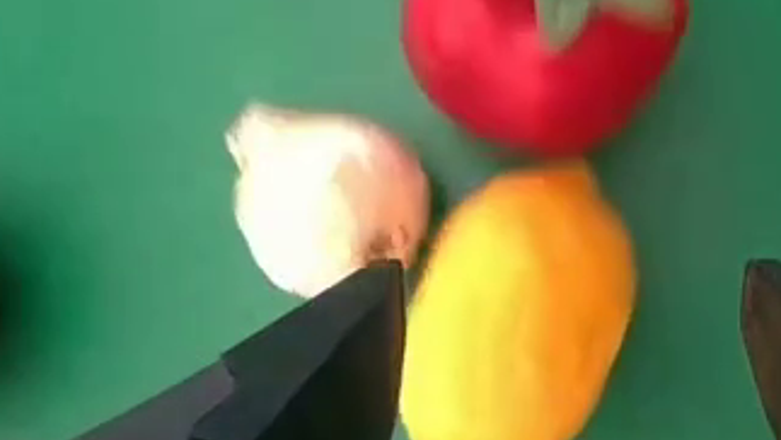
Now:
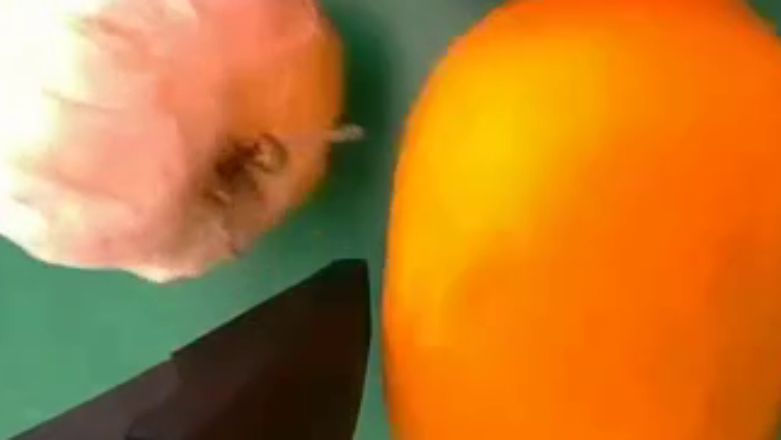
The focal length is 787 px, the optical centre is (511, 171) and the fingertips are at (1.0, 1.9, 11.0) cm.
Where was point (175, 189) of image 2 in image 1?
[356, 253]
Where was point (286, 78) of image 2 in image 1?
[408, 202]
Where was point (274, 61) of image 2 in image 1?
[403, 194]
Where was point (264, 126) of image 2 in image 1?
[396, 225]
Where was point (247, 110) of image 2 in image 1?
[390, 216]
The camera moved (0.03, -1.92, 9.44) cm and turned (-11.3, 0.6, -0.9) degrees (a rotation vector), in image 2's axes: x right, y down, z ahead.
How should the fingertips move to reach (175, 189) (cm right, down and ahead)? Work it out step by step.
Match in image 1: (356, 253)
Lens distortion: small
Corrected for the turn = (356, 253) rotated by (11.3, -0.6, 0.9) degrees = (347, 95)
Shift in x = 347 - 175 = 172 px
Pixels from centre = 347 - 511 = -164 px
Depth = (focal length · move right - pixels from centre · move ahead) / shift = (787 · 0.03 - (-164) · 9.44) / 172 = (23.61 - (-1548.16)) / 172 = 1571.77 / 172 = 9.1 cm
Right of the camera = (x - centre x) · depth / focal length = (175 - 511) · 9.1 / 787 = -3.9 cm
Down from the camera = (y - centre y) · depth / focal length = (189 - 171) · 9.1 / 787 = 0.2 cm
From the fingertips = (right, down, depth) - fingertips = (-3.9, 0.2, 9.1) - (1.0, 1.9, 11.0) = (-4.9, -1.7, -1.9) cm
Between the fingers? no
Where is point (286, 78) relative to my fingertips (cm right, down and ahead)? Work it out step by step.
Match in image 1: (408, 202)
Lens distortion: small
Corrected for the turn = (408, 202) rotated by (11.3, -0.6, 0.9) degrees = (399, 44)
Shift in x = 399 - 286 = 113 px
Pixels from centre = 399 - 511 = -112 px
Depth = (focal length · move right - pixels from centre · move ahead) / shift = (787 · 0.03 - (-112) · 9.44) / 113 = (23.61 - (-1057.28)) / 113 = 1080.89 / 113 = 9.6 cm
Right of the camera = (x - centre x) · depth / focal length = (286 - 511) · 9.6 / 787 = -2.7 cm
Down from the camera = (y - centre y) · depth / focal length = (78 - 171) · 9.6 / 787 = -1.1 cm
From the fingertips = (right, down, depth) - fingertips = (-2.7, -1.1, 9.6) - (1.0, 1.9, 11.0) = (-3.7, -3.0, -1.4) cm
Between the fingers? no
